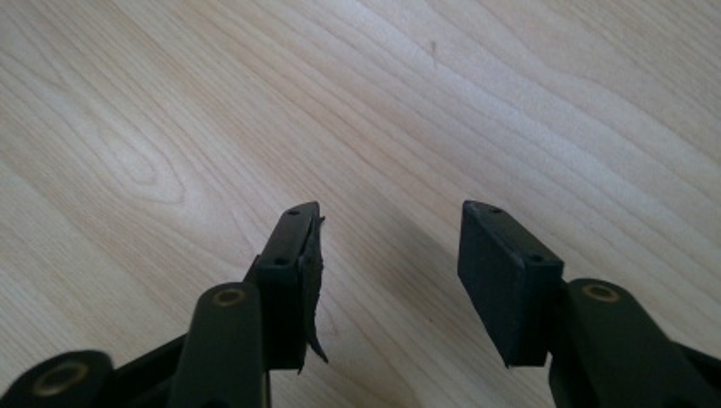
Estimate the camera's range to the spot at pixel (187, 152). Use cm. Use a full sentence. The spot at pixel (187, 152) appears at a camera distance of 14.0 cm.
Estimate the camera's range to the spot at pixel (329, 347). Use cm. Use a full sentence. The spot at pixel (329, 347) appears at a camera distance of 13.5 cm.
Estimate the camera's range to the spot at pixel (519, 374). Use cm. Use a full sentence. The spot at pixel (519, 374) appears at a camera distance of 12.9 cm.
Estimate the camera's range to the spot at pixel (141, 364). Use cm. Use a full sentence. The spot at pixel (141, 364) appears at a camera distance of 6.1 cm.
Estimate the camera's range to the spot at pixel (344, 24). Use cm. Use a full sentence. The spot at pixel (344, 24) appears at a camera distance of 13.7 cm.
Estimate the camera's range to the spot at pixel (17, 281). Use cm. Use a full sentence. The spot at pixel (17, 281) appears at a camera distance of 14.5 cm.
